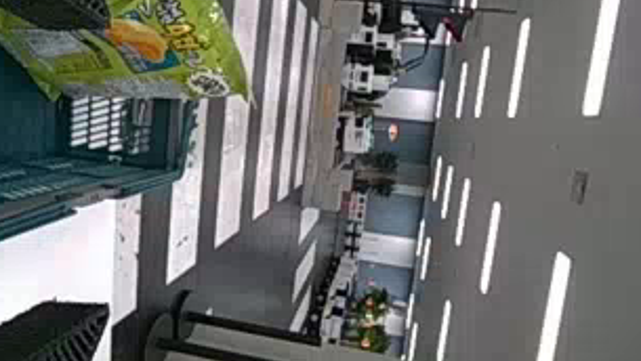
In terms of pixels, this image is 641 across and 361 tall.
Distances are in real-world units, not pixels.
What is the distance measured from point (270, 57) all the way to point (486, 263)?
420.4 cm

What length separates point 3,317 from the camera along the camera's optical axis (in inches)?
18.17

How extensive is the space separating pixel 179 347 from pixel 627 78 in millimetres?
3445

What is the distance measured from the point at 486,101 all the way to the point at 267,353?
20.286 ft

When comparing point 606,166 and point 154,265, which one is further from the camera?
point 606,166

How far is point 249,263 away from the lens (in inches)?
170.00

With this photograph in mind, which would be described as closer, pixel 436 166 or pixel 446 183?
pixel 446 183

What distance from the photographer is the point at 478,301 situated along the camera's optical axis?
6.651 m

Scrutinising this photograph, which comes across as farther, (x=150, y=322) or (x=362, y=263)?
(x=362, y=263)

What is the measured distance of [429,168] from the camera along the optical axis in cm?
1459.6

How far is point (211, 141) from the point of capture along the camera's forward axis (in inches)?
115.76

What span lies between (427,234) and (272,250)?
8566mm

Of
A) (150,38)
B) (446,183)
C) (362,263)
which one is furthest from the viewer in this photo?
(362,263)

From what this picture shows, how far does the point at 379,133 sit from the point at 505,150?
28.059 feet

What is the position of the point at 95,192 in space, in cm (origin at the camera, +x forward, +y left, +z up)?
(35.4, 18.2, -1.0)

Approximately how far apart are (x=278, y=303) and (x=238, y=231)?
2.451 m

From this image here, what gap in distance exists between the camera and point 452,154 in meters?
10.789

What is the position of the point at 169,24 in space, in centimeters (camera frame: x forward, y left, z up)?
(34.2, 11.8, 12.2)

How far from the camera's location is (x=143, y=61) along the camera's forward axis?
384mm

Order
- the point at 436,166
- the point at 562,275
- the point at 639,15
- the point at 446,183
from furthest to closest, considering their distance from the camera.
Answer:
the point at 436,166 > the point at 446,183 > the point at 562,275 > the point at 639,15

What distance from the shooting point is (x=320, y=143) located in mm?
7103

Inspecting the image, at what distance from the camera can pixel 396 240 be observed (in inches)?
583.06

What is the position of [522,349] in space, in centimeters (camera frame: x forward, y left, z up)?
(469.6, -197.0, -166.5)
